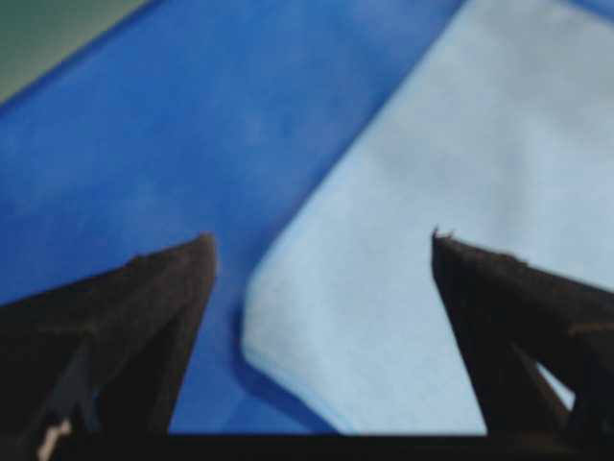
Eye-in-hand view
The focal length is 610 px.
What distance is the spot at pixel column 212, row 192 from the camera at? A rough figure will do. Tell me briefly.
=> About 28 centimeters.
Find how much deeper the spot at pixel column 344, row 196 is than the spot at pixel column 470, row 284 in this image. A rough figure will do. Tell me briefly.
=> That's about 16 centimeters.
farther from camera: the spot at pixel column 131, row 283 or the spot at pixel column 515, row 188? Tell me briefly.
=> My answer is the spot at pixel column 515, row 188.
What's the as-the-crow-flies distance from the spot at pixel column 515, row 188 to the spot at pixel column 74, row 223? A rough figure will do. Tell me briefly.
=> It comes to 20 centimeters.
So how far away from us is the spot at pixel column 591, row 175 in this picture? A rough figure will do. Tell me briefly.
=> Looks like 30 centimeters.
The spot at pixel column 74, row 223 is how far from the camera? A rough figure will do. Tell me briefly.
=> 26 centimeters or so.
